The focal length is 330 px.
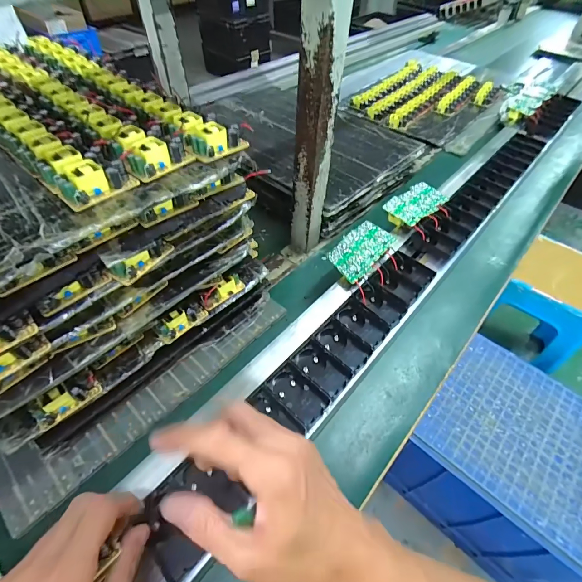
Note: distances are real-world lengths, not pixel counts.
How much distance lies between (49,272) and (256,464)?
0.778ft

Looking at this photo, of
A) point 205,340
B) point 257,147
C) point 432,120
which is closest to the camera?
point 205,340

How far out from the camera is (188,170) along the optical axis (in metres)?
0.340

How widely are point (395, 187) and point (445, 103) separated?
1.569ft

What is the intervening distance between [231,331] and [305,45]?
14.64 inches

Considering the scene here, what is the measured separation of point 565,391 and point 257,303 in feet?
2.836

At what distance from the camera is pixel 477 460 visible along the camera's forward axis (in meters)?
0.736

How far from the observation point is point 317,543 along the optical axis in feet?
0.670

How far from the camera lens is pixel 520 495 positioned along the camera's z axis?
27.51 inches

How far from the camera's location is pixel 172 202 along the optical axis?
0.340m

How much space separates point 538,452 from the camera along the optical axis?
2.483 feet

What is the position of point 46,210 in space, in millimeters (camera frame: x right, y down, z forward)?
(-218, -72, 293)

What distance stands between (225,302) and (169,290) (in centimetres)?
8.4

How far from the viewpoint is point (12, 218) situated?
0.283 meters

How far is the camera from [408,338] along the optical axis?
505 mm

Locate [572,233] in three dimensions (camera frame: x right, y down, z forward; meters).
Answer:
(1.554, -0.317, 1.816)

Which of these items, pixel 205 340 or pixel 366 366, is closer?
pixel 366 366

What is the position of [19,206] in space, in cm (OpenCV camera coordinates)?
(-24.2, -7.5, 29.3)

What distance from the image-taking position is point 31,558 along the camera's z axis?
217mm

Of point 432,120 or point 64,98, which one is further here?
point 432,120

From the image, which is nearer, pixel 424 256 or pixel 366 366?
pixel 366 366

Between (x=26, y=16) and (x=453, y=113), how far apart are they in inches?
91.85

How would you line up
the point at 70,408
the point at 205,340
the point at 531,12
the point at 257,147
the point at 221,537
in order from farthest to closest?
the point at 531,12 > the point at 257,147 > the point at 205,340 > the point at 70,408 > the point at 221,537
